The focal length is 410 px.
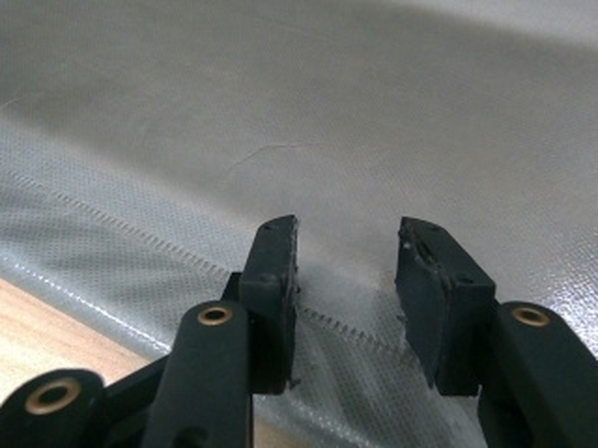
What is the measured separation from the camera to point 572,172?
0.434ft

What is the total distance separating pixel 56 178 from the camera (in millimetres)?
142

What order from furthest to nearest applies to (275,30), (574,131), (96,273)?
(275,30), (574,131), (96,273)

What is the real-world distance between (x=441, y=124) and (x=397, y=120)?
1.6 centimetres

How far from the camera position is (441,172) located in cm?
13.4

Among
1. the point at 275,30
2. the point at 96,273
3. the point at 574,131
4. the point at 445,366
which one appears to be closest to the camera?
the point at 445,366

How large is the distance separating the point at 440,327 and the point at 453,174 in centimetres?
7.7

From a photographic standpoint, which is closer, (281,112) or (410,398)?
(410,398)

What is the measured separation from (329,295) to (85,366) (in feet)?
0.22

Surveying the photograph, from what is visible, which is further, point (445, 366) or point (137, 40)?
point (137, 40)

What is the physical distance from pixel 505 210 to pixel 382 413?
0.08 metres

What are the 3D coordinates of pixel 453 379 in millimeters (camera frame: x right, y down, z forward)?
(28, 28, 72)

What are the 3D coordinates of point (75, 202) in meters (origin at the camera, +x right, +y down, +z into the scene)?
(-0.073, -0.007, 0.135)

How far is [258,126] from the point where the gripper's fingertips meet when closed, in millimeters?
63

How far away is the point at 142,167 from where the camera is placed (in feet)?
0.46

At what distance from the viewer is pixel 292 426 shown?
0.268 feet

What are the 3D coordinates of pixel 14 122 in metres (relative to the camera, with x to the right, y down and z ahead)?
(-0.108, -0.039, 0.157)

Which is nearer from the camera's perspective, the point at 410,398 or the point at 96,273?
the point at 410,398

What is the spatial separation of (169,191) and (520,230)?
109 millimetres

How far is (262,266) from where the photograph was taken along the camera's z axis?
7.4cm

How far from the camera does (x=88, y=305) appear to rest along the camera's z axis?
11.4cm

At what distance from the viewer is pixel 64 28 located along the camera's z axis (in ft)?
0.62

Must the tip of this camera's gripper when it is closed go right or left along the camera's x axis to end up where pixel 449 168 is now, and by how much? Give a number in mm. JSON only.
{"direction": "right", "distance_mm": 38}

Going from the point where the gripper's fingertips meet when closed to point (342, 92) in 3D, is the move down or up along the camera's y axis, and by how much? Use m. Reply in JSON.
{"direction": "up", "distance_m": 0.058}

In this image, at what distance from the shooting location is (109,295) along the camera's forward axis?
115mm

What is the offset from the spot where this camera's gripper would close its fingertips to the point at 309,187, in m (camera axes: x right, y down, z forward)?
(-0.009, -0.018, 0.021)

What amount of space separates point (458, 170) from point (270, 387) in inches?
3.85
